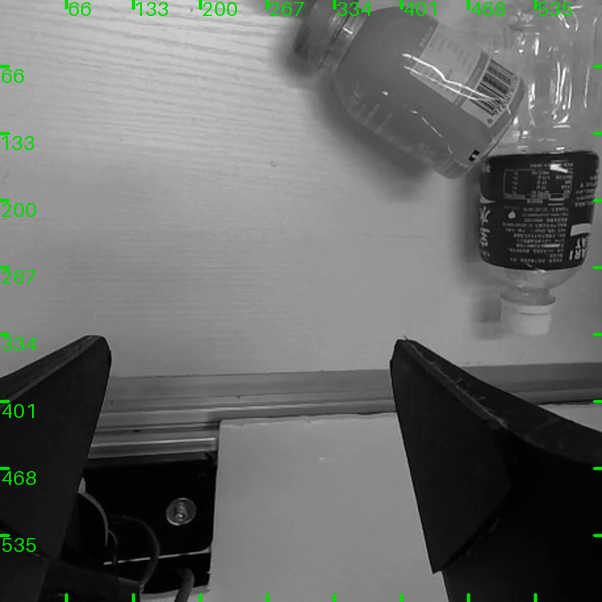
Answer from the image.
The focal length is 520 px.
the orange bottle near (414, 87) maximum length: 11.7 cm
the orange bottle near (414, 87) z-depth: 25.1 cm
